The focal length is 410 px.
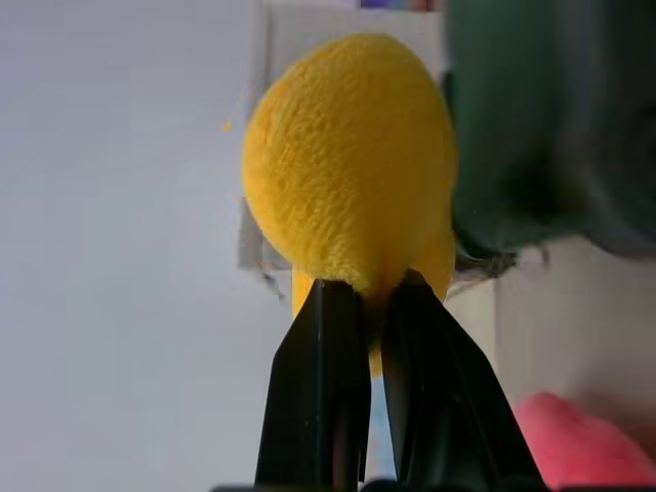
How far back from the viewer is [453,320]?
7.0 centimetres

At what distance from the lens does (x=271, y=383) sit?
6.2 centimetres

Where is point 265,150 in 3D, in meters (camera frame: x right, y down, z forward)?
(-0.010, -0.016, 0.067)

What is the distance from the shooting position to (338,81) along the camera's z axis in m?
0.066

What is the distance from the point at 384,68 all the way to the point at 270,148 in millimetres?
24

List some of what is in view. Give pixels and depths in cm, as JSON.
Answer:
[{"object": "toy", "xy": [349, 165], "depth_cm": 6.5}]

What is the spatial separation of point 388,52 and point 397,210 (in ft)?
0.090

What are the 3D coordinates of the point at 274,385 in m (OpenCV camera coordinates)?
(-0.008, 0.021, 0.062)

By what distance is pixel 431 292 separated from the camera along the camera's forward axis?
0.073 metres

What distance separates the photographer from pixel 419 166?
7.0 cm

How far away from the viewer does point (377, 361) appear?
0.079 meters

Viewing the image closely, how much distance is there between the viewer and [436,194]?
7.5 centimetres

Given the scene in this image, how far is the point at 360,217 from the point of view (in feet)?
0.219

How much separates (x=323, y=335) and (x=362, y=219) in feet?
0.065
